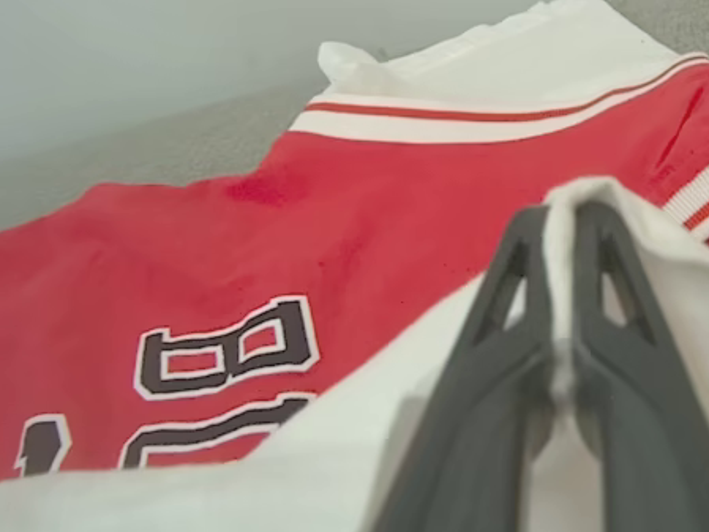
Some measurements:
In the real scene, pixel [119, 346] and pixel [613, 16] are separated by 21.5 centimeters, point to point.
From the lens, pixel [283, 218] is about 28.3 centimeters away.
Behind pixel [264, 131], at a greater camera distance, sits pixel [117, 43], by 22.6 centimeters.
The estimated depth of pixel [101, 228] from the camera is 32.5 centimeters.
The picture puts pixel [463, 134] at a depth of 26.5 centimeters.
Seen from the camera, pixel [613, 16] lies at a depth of 29.6 centimeters.
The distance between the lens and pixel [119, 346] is 28.4 centimeters.
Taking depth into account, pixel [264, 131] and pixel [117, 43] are 27.3 centimeters apart.
